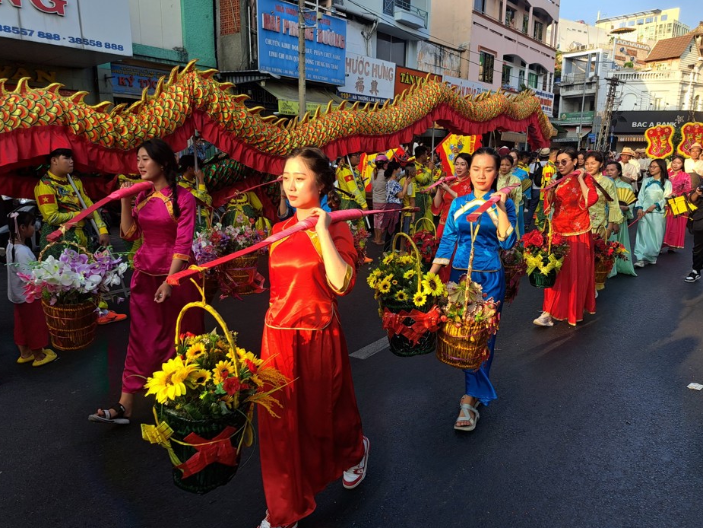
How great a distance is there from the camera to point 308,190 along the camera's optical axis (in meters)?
2.32

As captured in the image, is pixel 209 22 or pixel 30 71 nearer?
pixel 30 71

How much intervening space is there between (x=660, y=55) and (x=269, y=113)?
40709mm

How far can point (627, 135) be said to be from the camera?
125 ft

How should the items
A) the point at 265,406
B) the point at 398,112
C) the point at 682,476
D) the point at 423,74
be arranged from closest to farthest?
the point at 265,406, the point at 682,476, the point at 398,112, the point at 423,74

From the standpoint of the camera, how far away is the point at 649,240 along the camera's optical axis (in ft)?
28.9

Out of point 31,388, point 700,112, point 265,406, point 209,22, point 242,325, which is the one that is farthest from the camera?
point 700,112

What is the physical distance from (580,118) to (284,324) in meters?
40.8

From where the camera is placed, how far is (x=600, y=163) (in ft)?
18.9

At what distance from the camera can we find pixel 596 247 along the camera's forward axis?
584cm

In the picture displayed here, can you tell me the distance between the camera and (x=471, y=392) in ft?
11.6

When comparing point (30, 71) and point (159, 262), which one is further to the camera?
point (30, 71)

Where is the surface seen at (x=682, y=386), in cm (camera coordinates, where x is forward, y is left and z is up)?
(421, -270, -100)

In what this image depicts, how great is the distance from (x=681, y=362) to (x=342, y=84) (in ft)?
48.6

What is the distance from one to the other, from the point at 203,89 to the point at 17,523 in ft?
12.2

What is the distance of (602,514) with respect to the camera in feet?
8.83

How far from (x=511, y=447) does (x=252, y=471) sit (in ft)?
5.32

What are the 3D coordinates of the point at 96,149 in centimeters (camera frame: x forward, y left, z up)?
(429, 211, 95)

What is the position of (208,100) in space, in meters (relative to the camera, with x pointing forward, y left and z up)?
(4.95, 1.37, 1.57)

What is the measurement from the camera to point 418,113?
7.51 metres

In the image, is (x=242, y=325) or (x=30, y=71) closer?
(x=242, y=325)

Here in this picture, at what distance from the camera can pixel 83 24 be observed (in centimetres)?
1019

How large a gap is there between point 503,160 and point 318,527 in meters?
6.80
